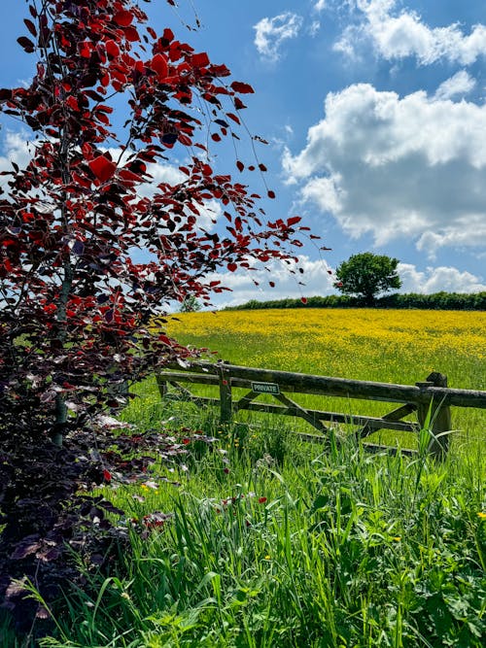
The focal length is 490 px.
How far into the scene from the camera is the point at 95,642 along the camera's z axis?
7.09ft

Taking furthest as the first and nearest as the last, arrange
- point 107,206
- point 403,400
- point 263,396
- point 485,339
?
point 485,339 → point 263,396 → point 403,400 → point 107,206

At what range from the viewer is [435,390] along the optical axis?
5.62 meters

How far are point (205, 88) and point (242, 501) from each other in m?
2.29

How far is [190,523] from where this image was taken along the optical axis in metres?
2.66

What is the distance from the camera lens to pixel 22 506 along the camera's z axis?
270 cm

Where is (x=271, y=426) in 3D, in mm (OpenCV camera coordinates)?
(375, 1349, 6438)

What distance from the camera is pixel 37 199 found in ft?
7.76

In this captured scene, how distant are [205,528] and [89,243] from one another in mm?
1622

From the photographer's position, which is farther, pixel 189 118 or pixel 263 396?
pixel 263 396

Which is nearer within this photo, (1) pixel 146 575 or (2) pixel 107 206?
(2) pixel 107 206

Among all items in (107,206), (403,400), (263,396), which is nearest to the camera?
(107,206)

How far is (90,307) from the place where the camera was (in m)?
2.95

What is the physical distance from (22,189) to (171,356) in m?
1.38

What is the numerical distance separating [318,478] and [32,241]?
205 cm

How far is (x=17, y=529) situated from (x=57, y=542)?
58cm

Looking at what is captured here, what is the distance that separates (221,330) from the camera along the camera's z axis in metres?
26.4

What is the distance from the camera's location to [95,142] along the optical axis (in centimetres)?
281

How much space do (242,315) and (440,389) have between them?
30902mm

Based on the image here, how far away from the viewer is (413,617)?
2.16 metres

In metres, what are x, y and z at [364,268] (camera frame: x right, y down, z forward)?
(17.09, -7.82, 69.44)

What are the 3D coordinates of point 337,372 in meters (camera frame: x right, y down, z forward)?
(2.61, 1.34, 13.53)

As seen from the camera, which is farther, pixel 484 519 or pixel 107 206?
pixel 484 519
